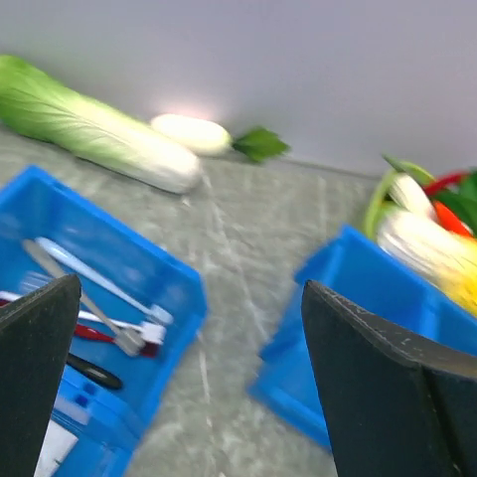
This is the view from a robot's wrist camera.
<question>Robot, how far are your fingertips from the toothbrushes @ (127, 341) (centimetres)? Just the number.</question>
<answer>30</answer>
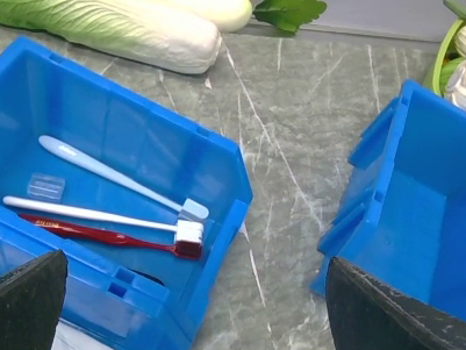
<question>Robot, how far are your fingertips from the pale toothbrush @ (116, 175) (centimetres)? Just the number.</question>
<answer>32</answer>
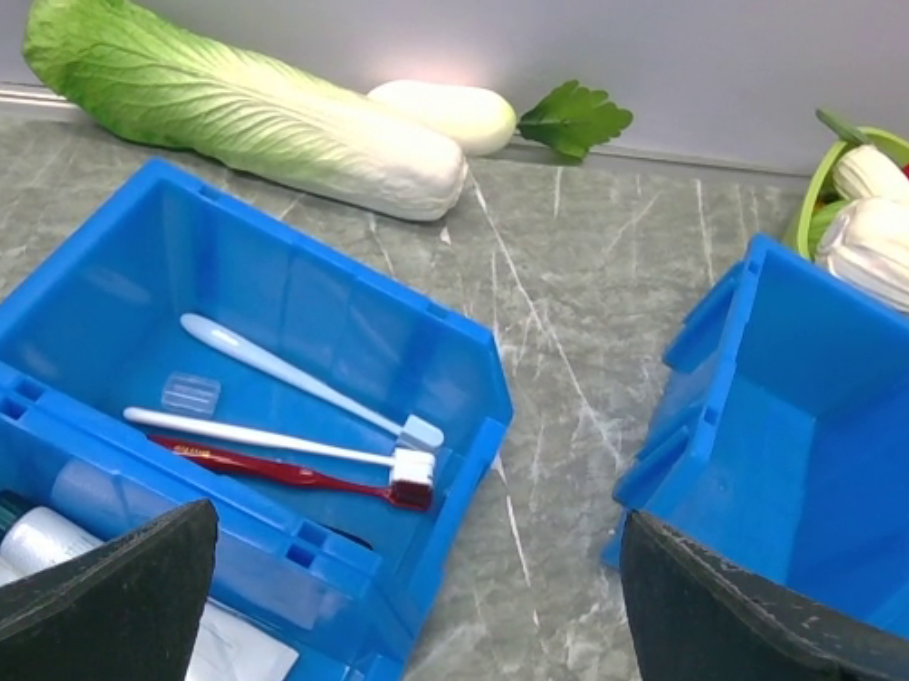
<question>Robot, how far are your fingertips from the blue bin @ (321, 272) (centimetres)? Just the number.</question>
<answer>26</answer>
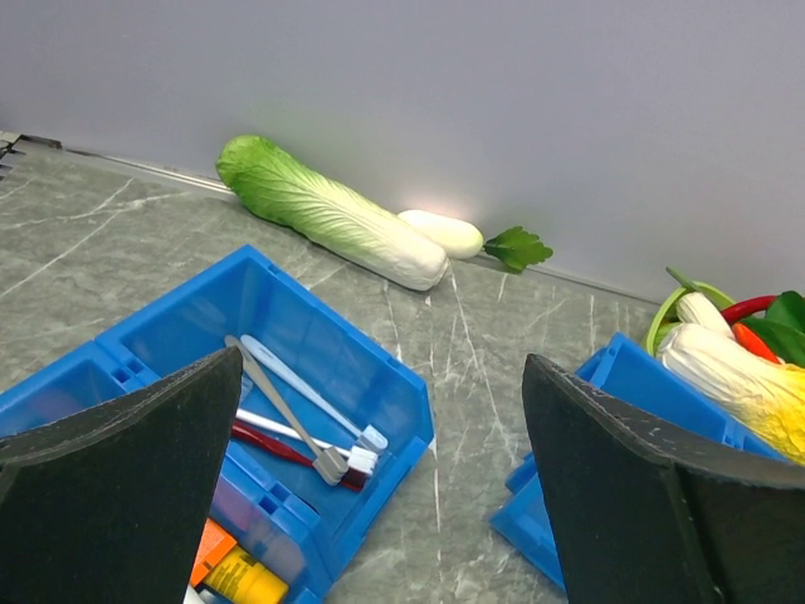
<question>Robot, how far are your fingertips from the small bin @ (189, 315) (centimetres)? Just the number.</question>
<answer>32</answer>
